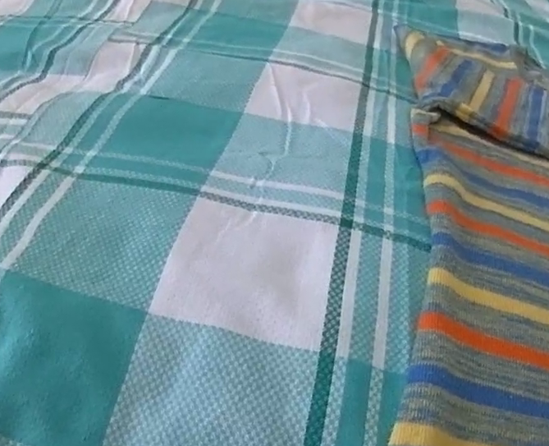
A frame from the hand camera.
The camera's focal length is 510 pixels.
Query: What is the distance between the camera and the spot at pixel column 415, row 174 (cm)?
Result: approx. 31.0 cm
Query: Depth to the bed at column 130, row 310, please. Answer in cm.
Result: approx. 21.0 cm
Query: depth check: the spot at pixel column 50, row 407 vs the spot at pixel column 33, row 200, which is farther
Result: the spot at pixel column 33, row 200
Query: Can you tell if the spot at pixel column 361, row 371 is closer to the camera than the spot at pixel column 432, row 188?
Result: yep
